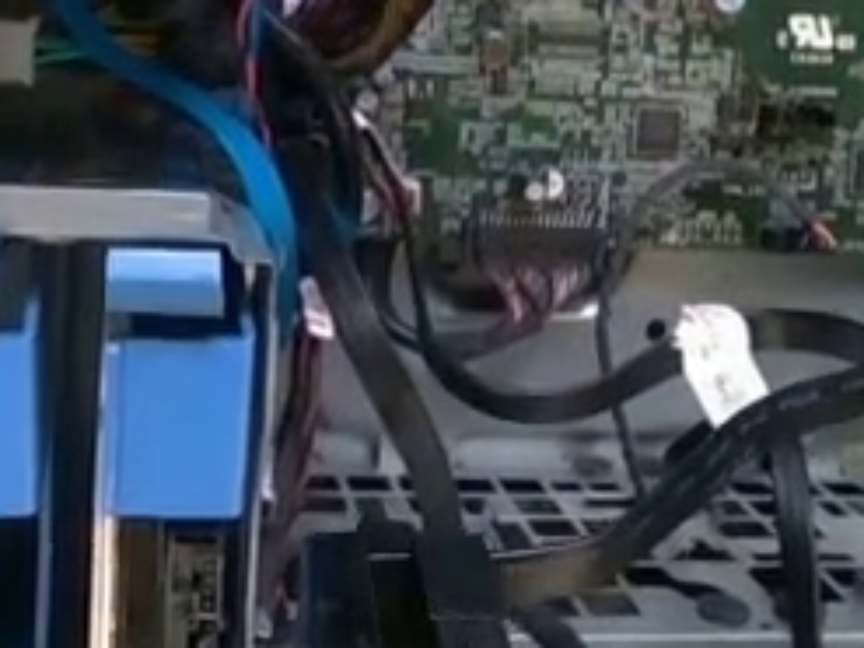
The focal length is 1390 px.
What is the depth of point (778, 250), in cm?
34.6
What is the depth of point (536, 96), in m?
0.334
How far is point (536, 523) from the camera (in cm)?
32.7
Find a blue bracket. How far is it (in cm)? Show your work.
Position in the image: (176, 380)
Opposite edges: (179, 520), (183, 250)
Size in pixels = √((183 − 179)² + (520 − 250)²) = 270 px
Real size ≈ 3.9 cm
Depth = focal length × real size / size in pixels = 1390 × 3.9 / 270 = 20.1 cm
